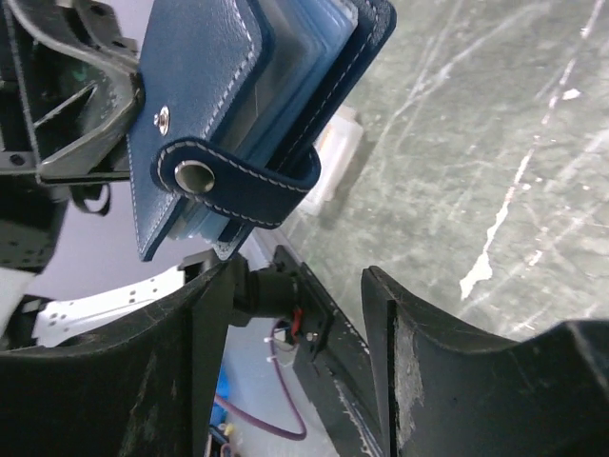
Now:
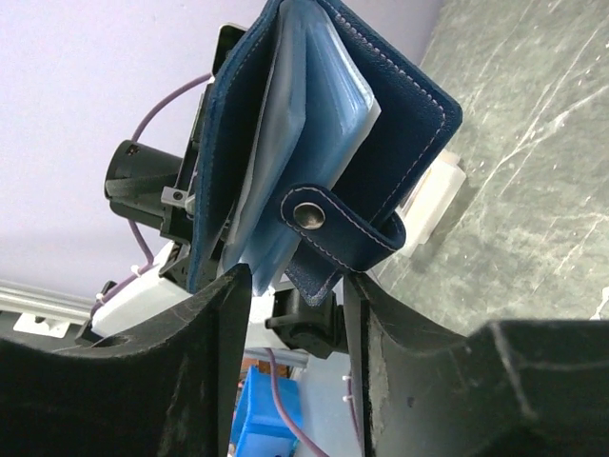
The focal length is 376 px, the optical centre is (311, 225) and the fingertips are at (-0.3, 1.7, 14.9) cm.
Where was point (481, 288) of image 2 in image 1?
[387, 238]
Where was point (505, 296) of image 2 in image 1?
[408, 244]
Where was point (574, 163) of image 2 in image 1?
[459, 114]
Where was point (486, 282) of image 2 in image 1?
[390, 232]
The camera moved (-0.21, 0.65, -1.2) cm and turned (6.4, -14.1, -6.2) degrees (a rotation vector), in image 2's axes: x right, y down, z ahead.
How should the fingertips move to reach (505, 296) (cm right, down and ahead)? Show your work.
Same point in image 1: (408, 244)
Lens distortion: small, but the shift is too small to rely on once the turn is undone
Depth: about 31.6 cm
Right of the camera: about 16.5 cm
Down from the camera: about 6.0 cm
Offset = (right, down, depth) - fingertips = (16.5, 6.0, 31.6) - (-0.3, 1.7, 14.9) = (16.8, 4.3, 16.7) cm
Between the fingers? no
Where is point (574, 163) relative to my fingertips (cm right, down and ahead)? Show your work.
Same point in image 1: (459, 114)
Lens distortion: small, but the shift is too small to rely on once the turn is undone
Depth: about 28.4 cm
Right of the camera: about 20.2 cm
Down from the camera: about -4.8 cm
Offset = (right, down, depth) - fingertips = (20.2, -4.8, 28.4) - (-0.3, 1.7, 14.9) = (20.5, -6.5, 13.5) cm
Between the fingers? no
